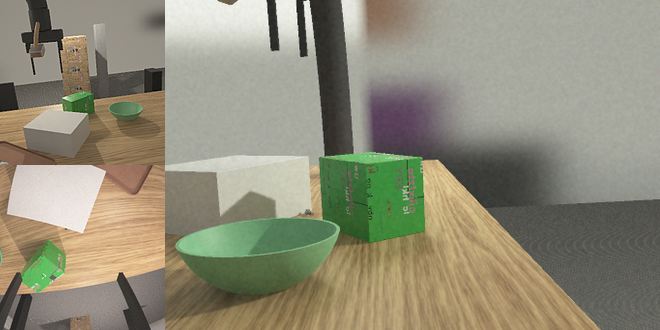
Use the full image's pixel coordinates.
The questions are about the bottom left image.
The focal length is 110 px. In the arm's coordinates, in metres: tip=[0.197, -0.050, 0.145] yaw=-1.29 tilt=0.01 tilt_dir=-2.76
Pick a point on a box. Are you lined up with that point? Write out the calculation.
Box: pixel (54, 190)
Going straight down, the gripper lands at: (69, 222)
Error right in the image ≈ -0.028 m
Error up in the image ≈ 0.085 m
Image right, in the arm's axes = (cos(yaw), sin(yaw)) = (cos(-1.29), sin(-1.29)) = (0.277, -0.961)
Image up, in the arm's axes = (-sin(yaw), cos(yaw)) = (0.961, 0.277)
Move = error right × image right + error up × image up = -0.028 × (0.277, -0.961) + 0.085 × (0.961, 0.277) = (0.074, 0.050) m
New position = tip + move = (0.197, -0.050) + (0.074, 0.050) = (0.271, 0.000) m
Distance to move = √(0.074² + 0.050²) = 0.089 m
Lined up (within 0.02 m)? 0.089 ≥ 0.02, so no
